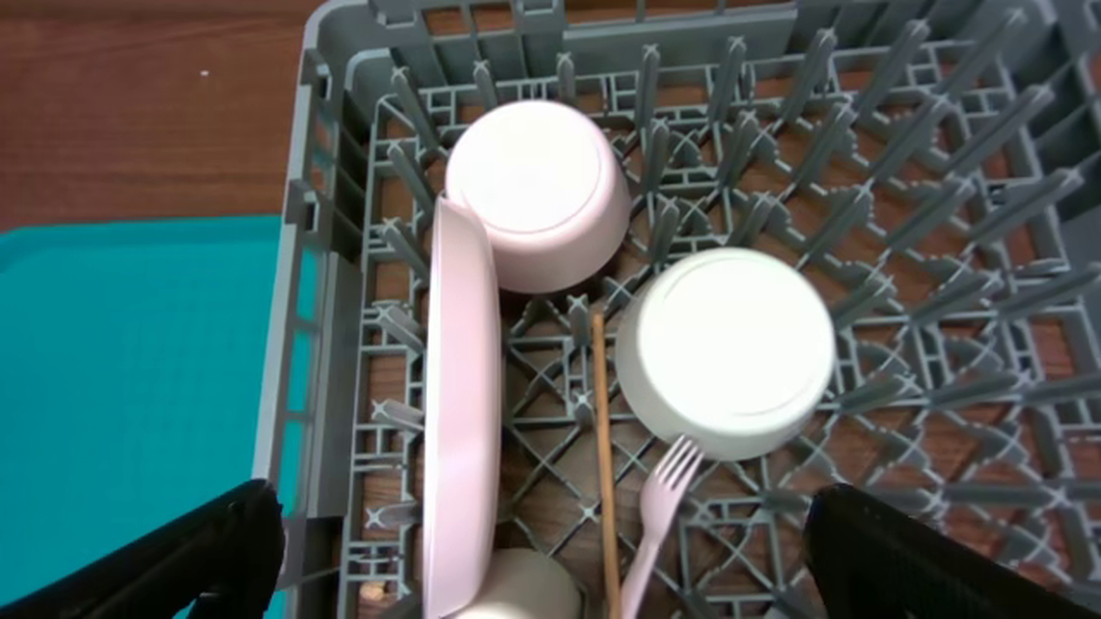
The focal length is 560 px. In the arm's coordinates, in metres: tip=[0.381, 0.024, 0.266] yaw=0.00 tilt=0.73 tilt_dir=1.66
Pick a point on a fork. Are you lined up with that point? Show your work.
Fork: pixel (654, 514)
Going straight down, the gripper lands at: (579, 490)
Gap right in the picture ≈ 0.038 m
Gap up in the picture ≈ -0.011 m
Picture right, in the arm's axes = (cos(yaw), sin(yaw)) = (cos(0.00), sin(0.00)) = (1.000, 0.000)
Picture up, in the arm's axes = (-sin(yaw), cos(yaw)) = (0.000, 1.000)
Move = gap right × picture right + gap up × picture up = 0.038 × (1.000, 0.000) + (-0.011) × (0.000, 1.000) = (0.038, -0.011) m
New position = tip + move = (0.381, 0.024) + (0.038, -0.011) = (0.419, 0.013) m
Distance to move = √(0.038² + (-0.011)²) = 0.040 m
Lined up (within 0.02 m)? 0.040 ≥ 0.02, so no
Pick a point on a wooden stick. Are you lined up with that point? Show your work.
Wooden stick: pixel (606, 465)
Going straight down, the gripper lands at: (579, 490)
Gap right in the picture ≈ 0.016 m
Gap up in the picture ≈ 0.014 m
Picture right, in the arm's axes = (cos(yaw), sin(yaw)) = (cos(0.00), sin(0.00)) = (1.000, 0.000)
Picture up, in the arm's axes = (-sin(yaw), cos(yaw)) = (0.000, 1.000)
Move = gap right × picture right + gap up × picture up = 0.016 × (1.000, 0.000) + 0.014 × (0.000, 1.000) = (0.016, 0.014) m
New position = tip + move = (0.381, 0.024) + (0.016, 0.014) = (0.397, 0.038) m
Distance to move = √(0.016² + 0.014²) = 0.021 m
Lined up (within 0.02 m)? 0.021 ≥ 0.02, so no
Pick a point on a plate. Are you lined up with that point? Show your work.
Plate: pixel (458, 413)
Going straight down, the gripper lands at: (579, 490)
Gap right in the picture ≈ -0.033 m
Gap up in the picture ≈ 0.025 m
Picture right, in the arm's axes = (cos(yaw), sin(yaw)) = (cos(0.00), sin(0.00)) = (1.000, 0.000)
Picture up, in the arm's axes = (-sin(yaw), cos(yaw)) = (0.000, 1.000)
Move = gap right × picture right + gap up × picture up = -0.033 × (1.000, 0.000) + 0.025 × (0.000, 1.000) = (-0.033, 0.025) m
New position = tip + move = (0.381, 0.024) + (-0.033, 0.025) = (0.348, 0.049) m
Distance to move = √((-0.033)² + 0.025²) = 0.041 m
Lined up (within 0.02 m)? 0.041 ≥ 0.02, so no
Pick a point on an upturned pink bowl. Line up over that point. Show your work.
Upturned pink bowl: pixel (535, 189)
Going straight down, the gripper lands at: (579, 490)
Gap right in the picture ≈ -0.020 m
Gap up in the picture ≈ 0.160 m
Picture right, in the arm's axes = (cos(yaw), sin(yaw)) = (cos(0.00), sin(0.00)) = (1.000, 0.000)
Picture up, in the arm's axes = (-sin(yaw), cos(yaw)) = (0.000, 1.000)
Move = gap right × picture right + gap up × picture up = -0.020 × (1.000, 0.000) + 0.160 × (0.000, 1.000) = (-0.020, 0.160) m
New position = tip + move = (0.381, 0.024) + (-0.020, 0.160) = (0.361, 0.184) m
Distance to move = √((-0.020)² + 0.160²) = 0.161 m
Already lined up (within 0.02 m)? 0.161 ≥ 0.02, so no
